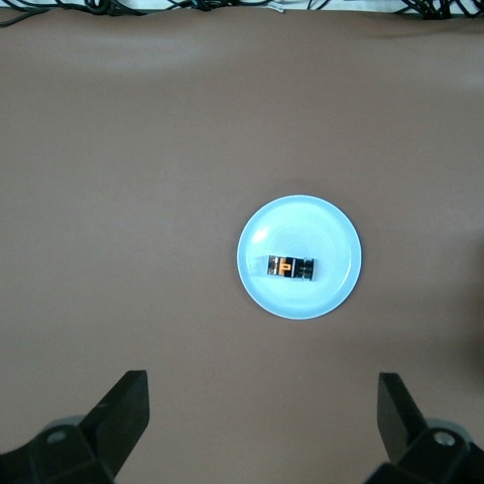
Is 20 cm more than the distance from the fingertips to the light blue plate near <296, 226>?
no
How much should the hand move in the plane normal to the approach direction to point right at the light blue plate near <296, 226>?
right: 2.4 cm, up: 5.4 cm
